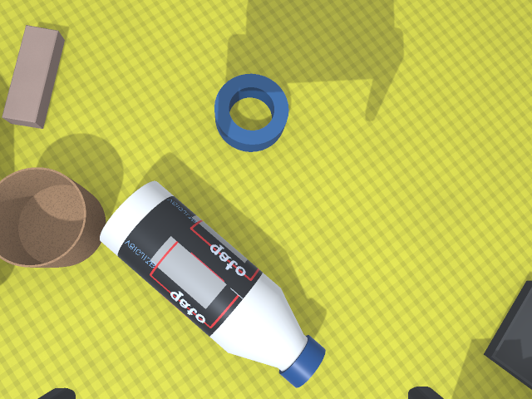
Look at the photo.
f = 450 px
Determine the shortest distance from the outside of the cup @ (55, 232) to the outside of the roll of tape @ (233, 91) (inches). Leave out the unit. 3.8
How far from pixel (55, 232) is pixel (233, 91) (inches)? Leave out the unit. 6.1
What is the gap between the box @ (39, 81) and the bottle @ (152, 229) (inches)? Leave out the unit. 3.7
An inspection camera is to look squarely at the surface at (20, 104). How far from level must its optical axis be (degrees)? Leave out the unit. 90
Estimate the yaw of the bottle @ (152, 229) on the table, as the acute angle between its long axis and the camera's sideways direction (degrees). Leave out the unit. 40
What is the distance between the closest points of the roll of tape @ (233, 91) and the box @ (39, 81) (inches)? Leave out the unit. 4.6
